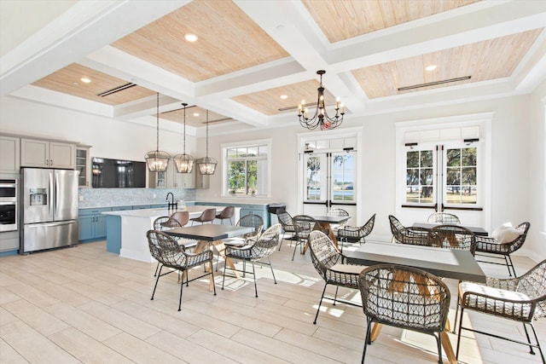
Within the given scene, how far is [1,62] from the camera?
13.1 ft

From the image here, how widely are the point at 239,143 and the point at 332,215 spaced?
3879 millimetres

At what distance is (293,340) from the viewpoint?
2.49 m

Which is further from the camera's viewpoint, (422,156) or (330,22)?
(422,156)

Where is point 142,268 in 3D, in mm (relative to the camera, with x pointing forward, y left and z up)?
(4645, 2138, -1407)

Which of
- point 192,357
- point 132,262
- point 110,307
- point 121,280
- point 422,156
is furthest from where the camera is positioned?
point 422,156

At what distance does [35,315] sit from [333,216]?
494cm

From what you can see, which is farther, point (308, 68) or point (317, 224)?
point (317, 224)

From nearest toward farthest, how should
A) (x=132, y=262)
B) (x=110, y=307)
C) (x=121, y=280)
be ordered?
(x=110, y=307), (x=121, y=280), (x=132, y=262)

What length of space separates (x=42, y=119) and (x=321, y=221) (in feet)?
20.6

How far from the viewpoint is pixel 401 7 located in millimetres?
3102

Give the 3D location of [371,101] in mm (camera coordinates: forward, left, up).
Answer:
(6434, -2228, 1833)

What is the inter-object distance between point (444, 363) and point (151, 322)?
2601mm

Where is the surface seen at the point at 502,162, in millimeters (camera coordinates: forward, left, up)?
(5402, -4349, 373)

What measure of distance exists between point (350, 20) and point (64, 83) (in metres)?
5.42

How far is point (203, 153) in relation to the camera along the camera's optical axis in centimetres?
967

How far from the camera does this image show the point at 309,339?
250 cm

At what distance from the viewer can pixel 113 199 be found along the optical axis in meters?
7.41

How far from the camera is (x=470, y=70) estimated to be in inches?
189

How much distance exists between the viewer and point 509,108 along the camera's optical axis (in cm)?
536

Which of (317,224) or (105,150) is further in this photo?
(105,150)

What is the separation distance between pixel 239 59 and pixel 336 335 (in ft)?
12.7

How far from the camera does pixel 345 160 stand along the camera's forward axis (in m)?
7.16
